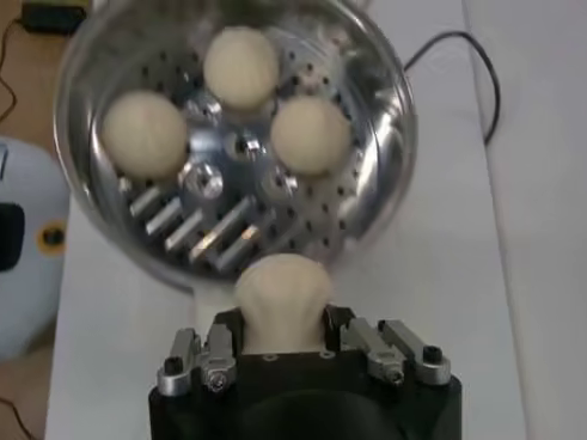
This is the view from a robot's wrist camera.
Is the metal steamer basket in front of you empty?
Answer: No, there are pale buns in it.
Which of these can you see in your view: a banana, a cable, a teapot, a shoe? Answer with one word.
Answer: Cable
Camera-to-steamer located at column 396, row 102 range? Report lengths in cm.
Answer: Maybe 36.3 cm.
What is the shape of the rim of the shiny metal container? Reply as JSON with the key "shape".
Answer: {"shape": "round"}
